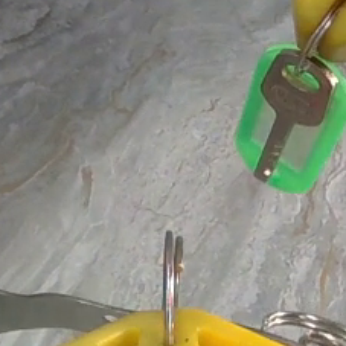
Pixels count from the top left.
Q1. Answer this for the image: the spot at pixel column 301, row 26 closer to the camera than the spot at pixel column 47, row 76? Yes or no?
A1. Yes.

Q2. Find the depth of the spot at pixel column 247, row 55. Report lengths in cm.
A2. 37.6 cm.

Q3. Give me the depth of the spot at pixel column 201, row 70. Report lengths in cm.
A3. 36.6 cm.

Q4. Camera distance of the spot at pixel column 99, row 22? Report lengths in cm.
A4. 37.8 cm.

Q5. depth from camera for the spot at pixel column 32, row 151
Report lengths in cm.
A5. 32.7 cm.

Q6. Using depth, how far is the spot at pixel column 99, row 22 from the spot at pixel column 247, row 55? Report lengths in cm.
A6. 9.7 cm.

